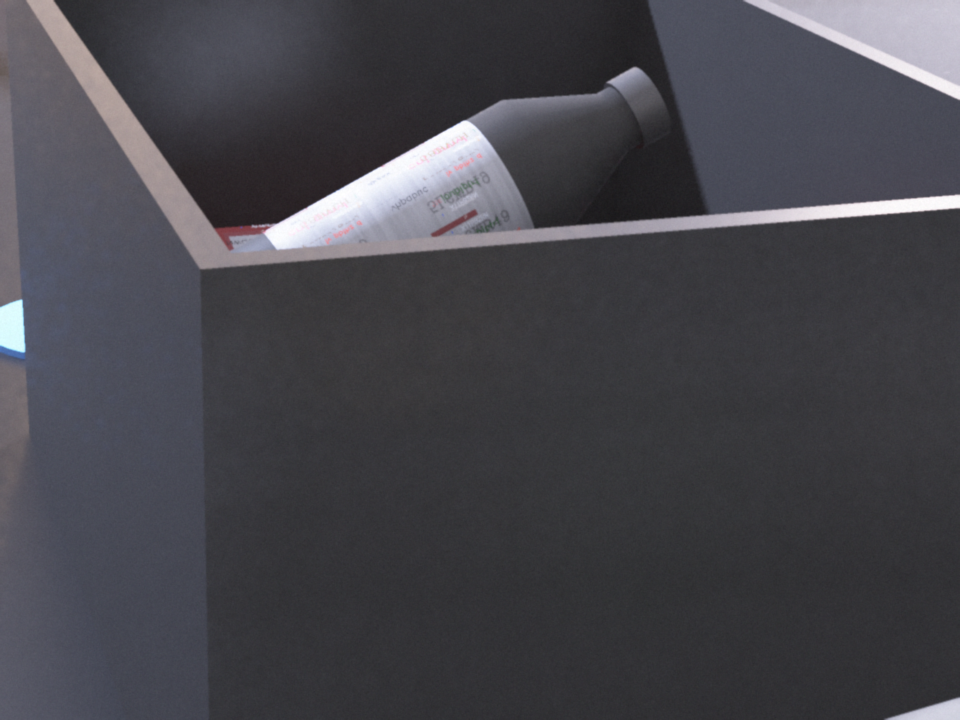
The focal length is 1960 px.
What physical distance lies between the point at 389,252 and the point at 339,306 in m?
0.019

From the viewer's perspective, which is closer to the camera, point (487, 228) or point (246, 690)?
point (246, 690)

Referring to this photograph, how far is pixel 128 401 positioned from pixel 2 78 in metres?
0.972

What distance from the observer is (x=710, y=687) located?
59.8 cm

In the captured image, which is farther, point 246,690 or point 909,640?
point 909,640

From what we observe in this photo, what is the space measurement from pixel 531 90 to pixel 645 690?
41.3 cm

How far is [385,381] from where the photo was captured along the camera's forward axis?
20.51 inches

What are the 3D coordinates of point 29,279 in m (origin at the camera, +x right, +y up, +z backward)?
(-0.197, 0.035, -0.859)

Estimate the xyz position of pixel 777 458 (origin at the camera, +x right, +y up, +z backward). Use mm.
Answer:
(87, -29, -574)

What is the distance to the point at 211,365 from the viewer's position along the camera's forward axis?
1.648 feet

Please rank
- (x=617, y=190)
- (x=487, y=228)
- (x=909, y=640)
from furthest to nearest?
1. (x=617, y=190)
2. (x=487, y=228)
3. (x=909, y=640)

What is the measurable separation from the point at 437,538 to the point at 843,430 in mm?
127

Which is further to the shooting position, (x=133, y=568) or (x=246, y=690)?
(x=133, y=568)

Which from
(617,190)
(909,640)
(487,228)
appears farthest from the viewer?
(617,190)

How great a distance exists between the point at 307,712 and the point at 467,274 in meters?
0.134

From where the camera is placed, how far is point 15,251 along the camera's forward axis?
1158 mm

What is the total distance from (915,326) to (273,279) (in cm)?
19.5

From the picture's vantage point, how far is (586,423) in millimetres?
547

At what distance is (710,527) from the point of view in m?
0.575

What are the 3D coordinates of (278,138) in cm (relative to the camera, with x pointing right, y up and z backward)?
(-9.2, 10.2, -89.9)

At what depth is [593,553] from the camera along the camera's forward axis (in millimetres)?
564

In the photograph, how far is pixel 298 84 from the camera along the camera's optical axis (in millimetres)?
893

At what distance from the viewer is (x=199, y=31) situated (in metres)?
0.868
